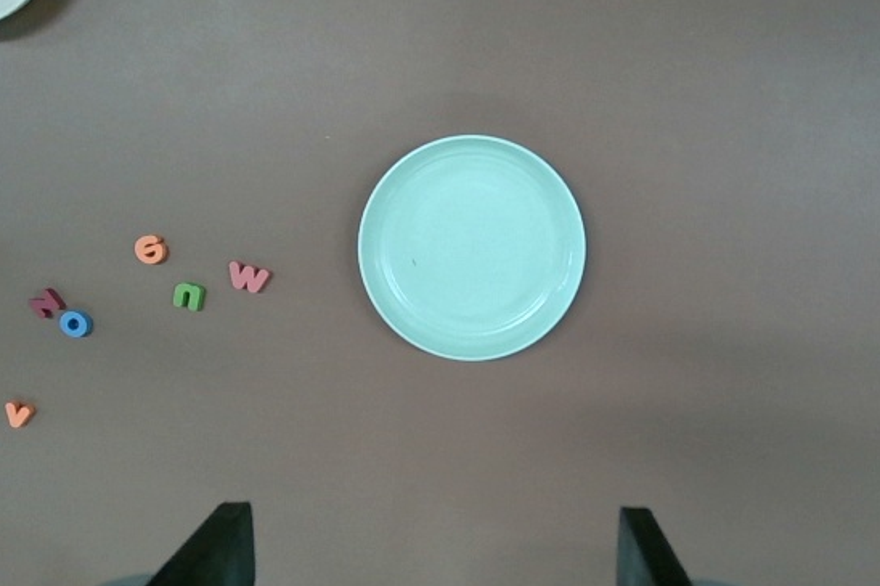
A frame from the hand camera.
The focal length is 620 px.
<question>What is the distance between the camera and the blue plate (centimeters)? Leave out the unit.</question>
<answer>56.4</answer>
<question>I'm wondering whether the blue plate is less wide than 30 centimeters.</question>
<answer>yep</answer>
